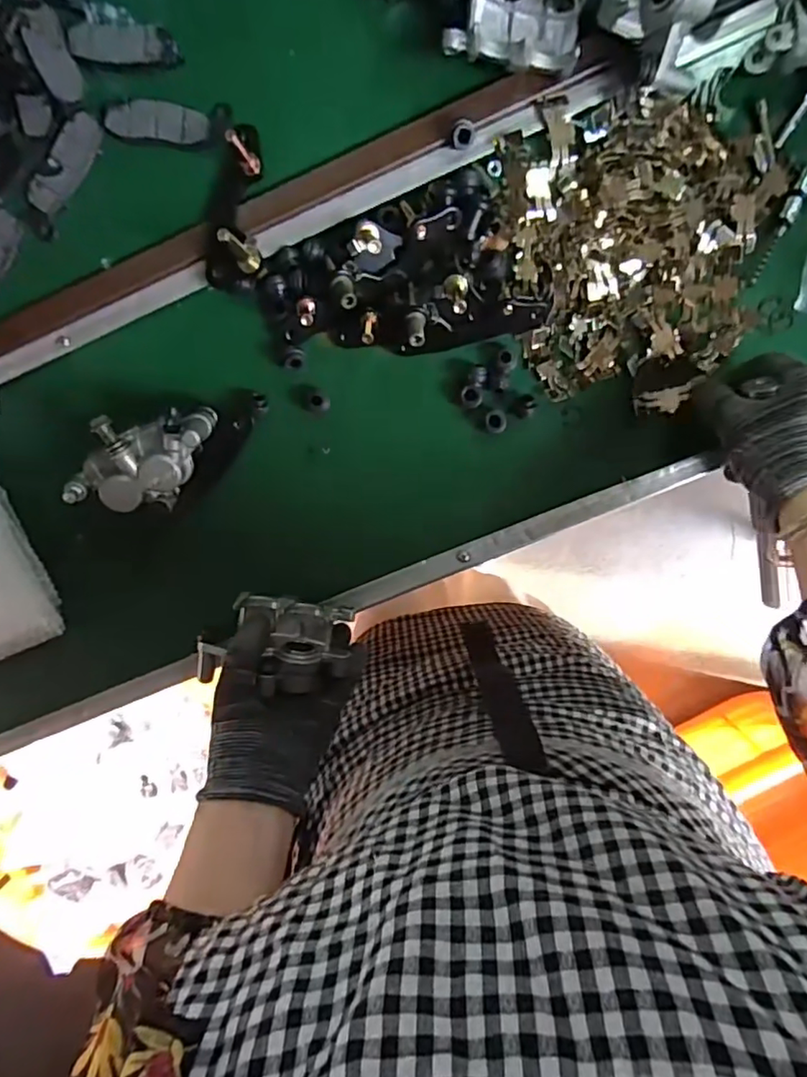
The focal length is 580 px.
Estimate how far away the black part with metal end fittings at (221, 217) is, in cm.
39.9
